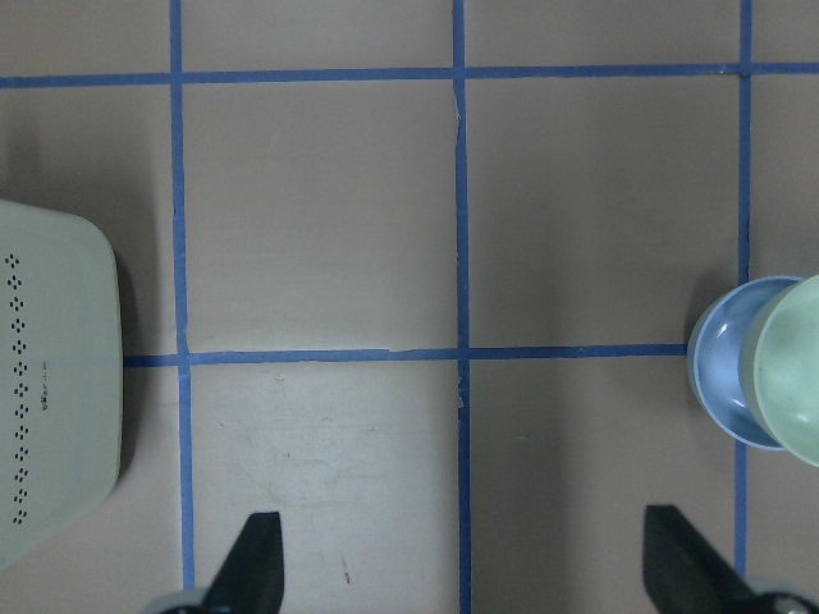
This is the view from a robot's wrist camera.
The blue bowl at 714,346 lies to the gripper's right.
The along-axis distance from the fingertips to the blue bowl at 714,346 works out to 0.320 m.
